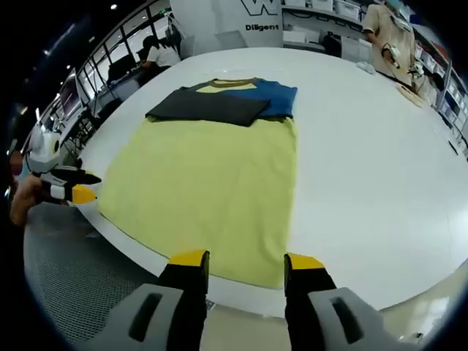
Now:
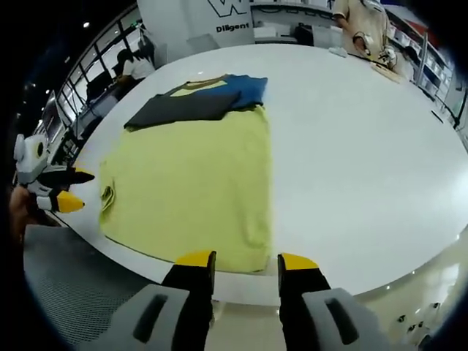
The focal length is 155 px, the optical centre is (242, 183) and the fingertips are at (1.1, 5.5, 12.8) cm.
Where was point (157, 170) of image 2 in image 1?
[177, 168]
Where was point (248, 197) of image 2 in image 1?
[269, 213]
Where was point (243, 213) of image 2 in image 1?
[264, 228]
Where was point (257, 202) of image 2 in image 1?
[278, 220]
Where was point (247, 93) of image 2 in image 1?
[277, 102]
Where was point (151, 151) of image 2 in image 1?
[172, 147]
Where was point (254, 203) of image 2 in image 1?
[274, 220]
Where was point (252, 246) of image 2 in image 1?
[269, 262]
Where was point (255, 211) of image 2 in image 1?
[274, 228]
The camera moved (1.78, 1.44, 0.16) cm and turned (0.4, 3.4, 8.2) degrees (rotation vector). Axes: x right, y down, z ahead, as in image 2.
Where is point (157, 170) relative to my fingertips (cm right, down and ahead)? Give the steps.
Match in image 1: (177, 168)
Lens distortion: too large to triangulate
Depth ≈ 20.1 cm
Right of the camera ≈ -12.5 cm
Down from the camera ≈ -1.9 cm
Offset = (right, down, depth) - fingertips = (-12.5, -1.9, 20.1) - (1.1, 5.5, 12.8) = (-13.6, -7.4, 7.3) cm
Between the fingers? no
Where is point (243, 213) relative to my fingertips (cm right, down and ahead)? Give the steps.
Match in image 1: (264, 228)
Lens distortion: small
Without the rotation = (264, 228) rotated by (-0.4, -3.4, -8.2) degrees = (261, 226)
Disparity in x = 261 - 243 = 18 px
Pixels from centre = 261 - 242 = 19 px
Depth = (focal length * move right - pixels from centre * move ahead) / disparity = (155 * 1.78 - 19 * 0.16) / 18 = (275.9 - 3.04) / 18 = 272.86 / 18 = 15.2 cm
Right of the camera = (x - centre x) * depth / focal length = (243 - 242) * 15.2 / 155 = 0.1 cm
Down from the camera = (y - centre y) * depth / focal length = (213 - 183) * 15.2 / 155 = 2.9 cm
Offset = (right, down, depth) - fingertips = (0.1, 2.9, 15.2) - (1.1, 5.5, 12.8) = (-1.0, -2.6, 2.4) cm
Between the fingers? no
